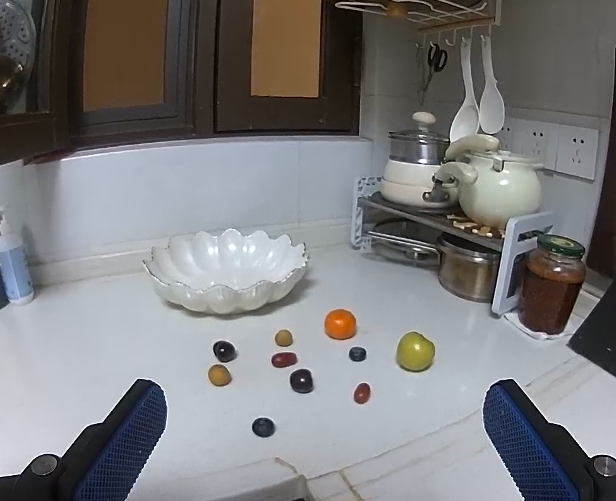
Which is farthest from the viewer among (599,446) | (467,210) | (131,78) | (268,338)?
(131,78)

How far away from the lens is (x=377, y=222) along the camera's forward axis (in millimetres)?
888

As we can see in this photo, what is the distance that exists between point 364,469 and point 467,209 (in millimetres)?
488

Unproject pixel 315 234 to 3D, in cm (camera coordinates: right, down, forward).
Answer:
(1.7, -3.6, 89.4)

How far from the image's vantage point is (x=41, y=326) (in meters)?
0.521

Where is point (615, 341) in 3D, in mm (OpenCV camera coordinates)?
(422, 121, 402)

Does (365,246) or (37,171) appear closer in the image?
(37,171)

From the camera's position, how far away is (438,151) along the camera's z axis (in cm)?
70.4

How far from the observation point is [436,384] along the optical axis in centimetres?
43.0

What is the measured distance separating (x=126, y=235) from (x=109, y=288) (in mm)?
119

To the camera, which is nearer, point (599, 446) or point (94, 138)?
point (599, 446)

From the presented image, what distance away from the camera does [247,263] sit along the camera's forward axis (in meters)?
0.749

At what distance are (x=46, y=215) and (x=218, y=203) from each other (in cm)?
36.5

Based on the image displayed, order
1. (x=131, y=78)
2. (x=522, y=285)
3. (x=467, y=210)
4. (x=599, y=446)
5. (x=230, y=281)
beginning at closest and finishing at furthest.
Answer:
1. (x=599, y=446)
2. (x=522, y=285)
3. (x=467, y=210)
4. (x=230, y=281)
5. (x=131, y=78)

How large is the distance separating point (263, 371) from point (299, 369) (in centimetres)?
5.4

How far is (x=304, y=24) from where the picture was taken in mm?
812

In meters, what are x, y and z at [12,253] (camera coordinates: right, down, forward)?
(-0.531, 0.000, 0.553)

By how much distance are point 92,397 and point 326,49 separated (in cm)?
84.0

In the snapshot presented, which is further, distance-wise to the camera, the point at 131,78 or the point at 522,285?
the point at 131,78

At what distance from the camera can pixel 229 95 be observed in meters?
0.786

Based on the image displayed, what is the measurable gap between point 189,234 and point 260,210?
159 millimetres

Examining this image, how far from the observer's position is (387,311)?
0.608 metres

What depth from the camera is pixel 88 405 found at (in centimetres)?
37.0
